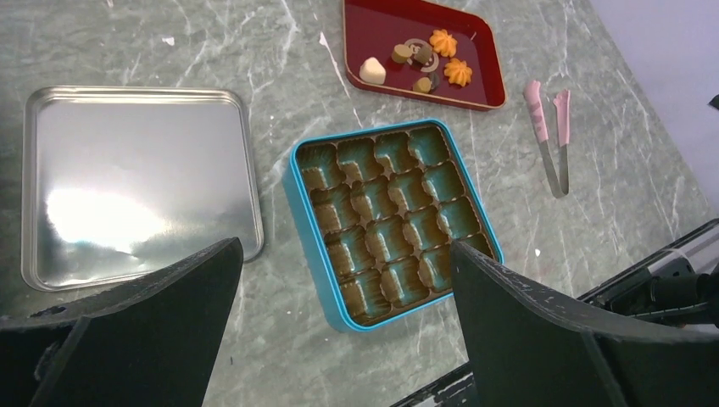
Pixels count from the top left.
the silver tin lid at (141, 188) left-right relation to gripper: left
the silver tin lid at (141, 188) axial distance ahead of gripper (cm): 14.2
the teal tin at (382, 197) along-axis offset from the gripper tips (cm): 17.3
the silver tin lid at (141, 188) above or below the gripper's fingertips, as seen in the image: above
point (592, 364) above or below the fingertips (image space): below
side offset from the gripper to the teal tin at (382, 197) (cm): right: 3.0
